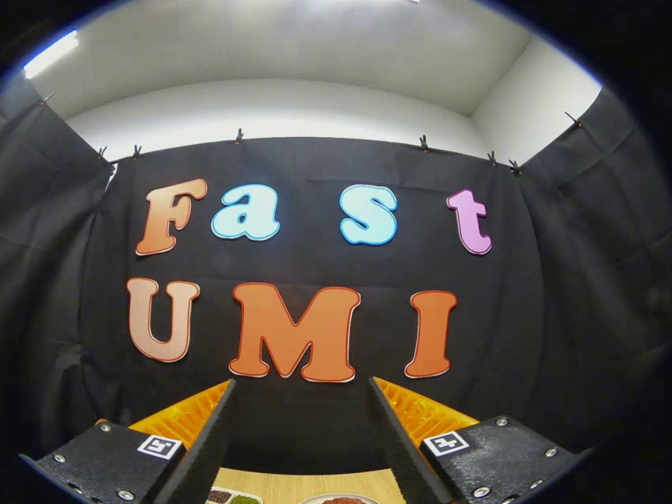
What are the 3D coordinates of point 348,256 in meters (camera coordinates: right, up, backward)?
(0.037, -0.014, -0.776)

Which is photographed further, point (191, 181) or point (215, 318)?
point (191, 181)

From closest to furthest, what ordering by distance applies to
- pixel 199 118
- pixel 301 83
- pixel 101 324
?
pixel 101 324
pixel 199 118
pixel 301 83

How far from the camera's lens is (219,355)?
65.8 centimetres

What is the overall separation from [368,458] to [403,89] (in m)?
2.786

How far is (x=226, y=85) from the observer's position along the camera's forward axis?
1.559 meters

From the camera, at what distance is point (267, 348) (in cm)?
67.4

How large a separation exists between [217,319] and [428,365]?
66.4 cm

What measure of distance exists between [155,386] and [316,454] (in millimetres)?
609

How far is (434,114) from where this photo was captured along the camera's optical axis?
184.5 centimetres

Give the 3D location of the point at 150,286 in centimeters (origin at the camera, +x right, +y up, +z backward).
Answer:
(-62.8, -12.3, -71.3)

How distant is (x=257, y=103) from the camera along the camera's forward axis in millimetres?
1529

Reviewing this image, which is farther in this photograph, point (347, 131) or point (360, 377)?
point (347, 131)

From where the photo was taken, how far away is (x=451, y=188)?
906 millimetres

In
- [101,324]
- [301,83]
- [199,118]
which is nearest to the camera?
[101,324]

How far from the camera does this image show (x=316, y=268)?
0.758 meters

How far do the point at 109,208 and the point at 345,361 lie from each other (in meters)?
1.194

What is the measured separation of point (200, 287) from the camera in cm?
72.0

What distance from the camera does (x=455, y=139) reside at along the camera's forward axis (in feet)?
5.793

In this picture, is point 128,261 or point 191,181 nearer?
point 128,261

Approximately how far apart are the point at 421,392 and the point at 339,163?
0.935 meters

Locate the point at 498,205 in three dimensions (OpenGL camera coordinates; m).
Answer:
(0.668, 0.230, -0.899)

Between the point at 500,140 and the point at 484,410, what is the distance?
2.164 metres
